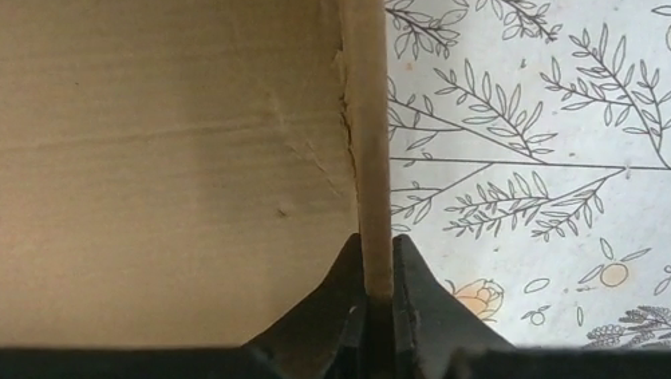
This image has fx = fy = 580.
Can you tell how far the spot at (x=571, y=214) is from the camera?
A: 0.168 m B: 0.340 m C: 0.083 m D: 0.041 m
A
Estimate the true distance between the spot at (x=146, y=78) and the spot at (x=517, y=308).
A: 0.130 m B: 0.217 m
A
From the camera's point of view, which is nearer: the spot at (x=517, y=308) or the spot at (x=146, y=78)?
A: the spot at (x=146, y=78) B: the spot at (x=517, y=308)
A
Identify whichever of the spot at (x=142, y=47) and the spot at (x=652, y=139) lies farther from the camera.
A: the spot at (x=142, y=47) B: the spot at (x=652, y=139)
B
How far does the spot at (x=3, y=185) lie from the point of view of this shot?
A: 0.304 m B: 0.216 m C: 0.109 m D: 0.153 m
D
